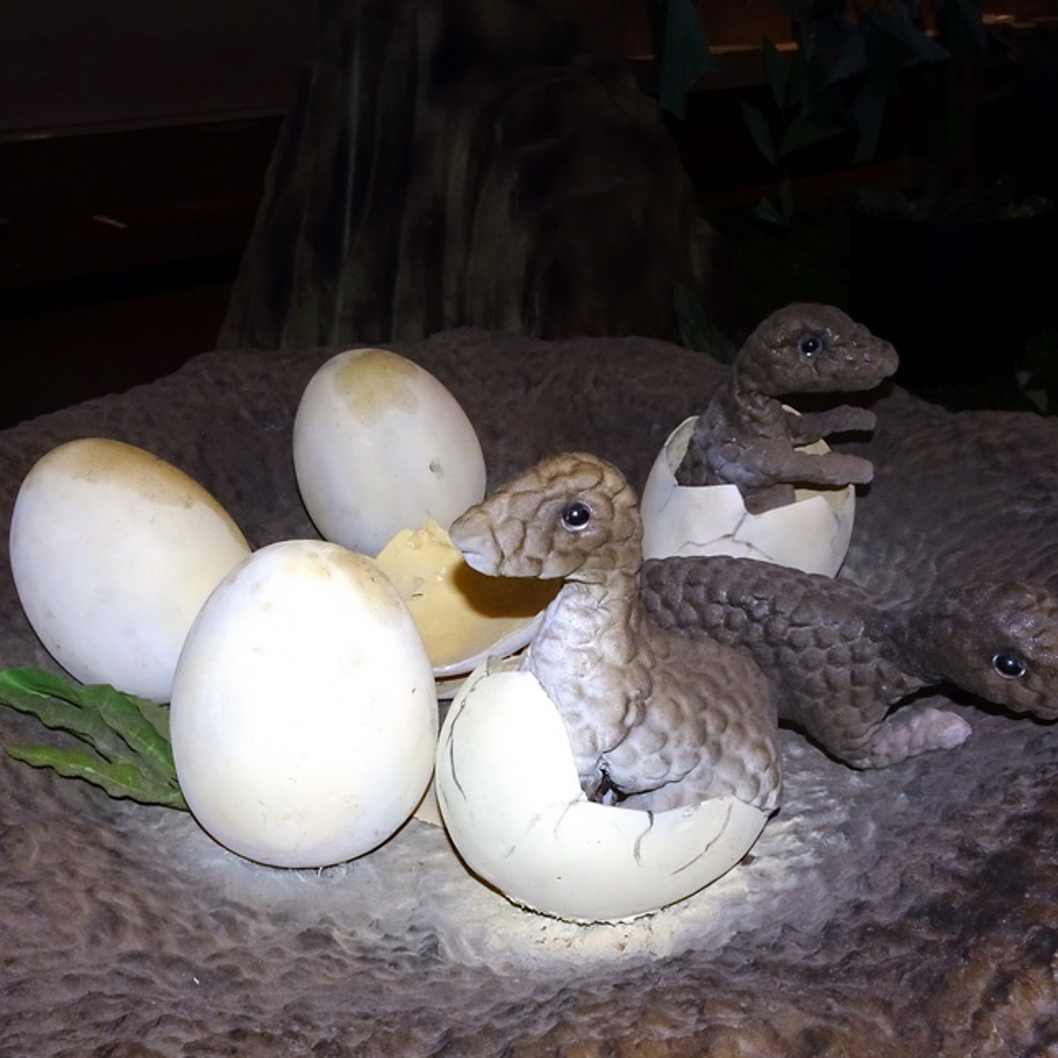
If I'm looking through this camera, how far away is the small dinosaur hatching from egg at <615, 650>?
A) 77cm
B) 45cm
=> A
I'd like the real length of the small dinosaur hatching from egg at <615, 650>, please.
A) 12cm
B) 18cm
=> B
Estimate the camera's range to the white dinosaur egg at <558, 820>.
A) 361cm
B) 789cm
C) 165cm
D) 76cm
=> D
